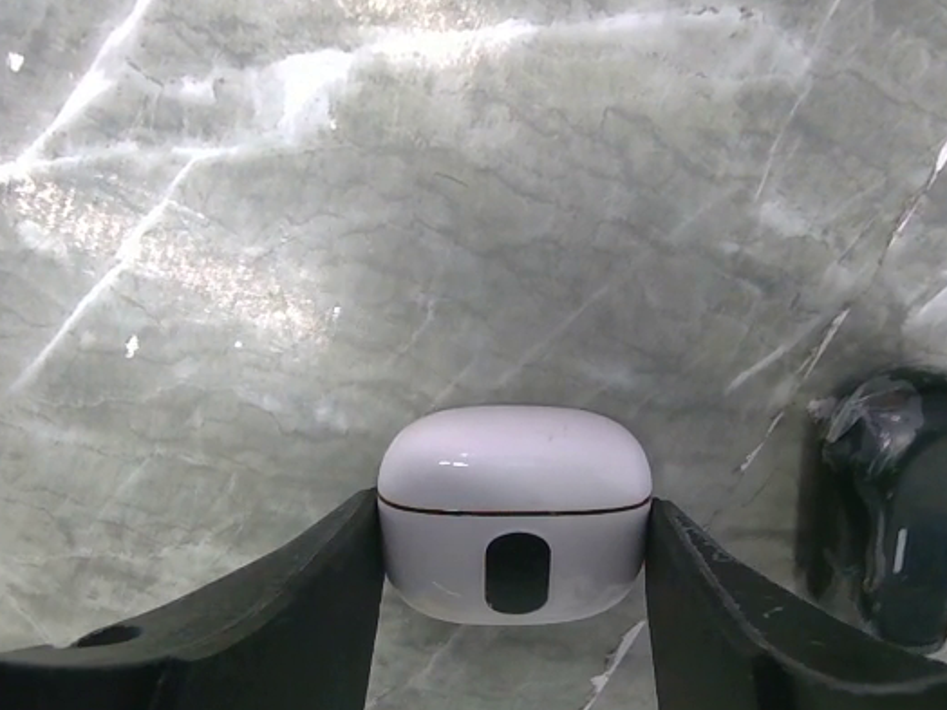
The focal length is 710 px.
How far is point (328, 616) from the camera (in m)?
0.10
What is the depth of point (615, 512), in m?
0.13
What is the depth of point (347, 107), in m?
0.12
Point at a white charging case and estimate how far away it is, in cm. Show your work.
Pixel: (512, 504)
Edges: (380, 515), (647, 515)
Apparent size = 647 − 380 = 267 px
Real size ≈ 5.0 cm
Distance from the camera = focal length × real size / apparent size = 710 × 5.0 / 267 = 13.3 cm
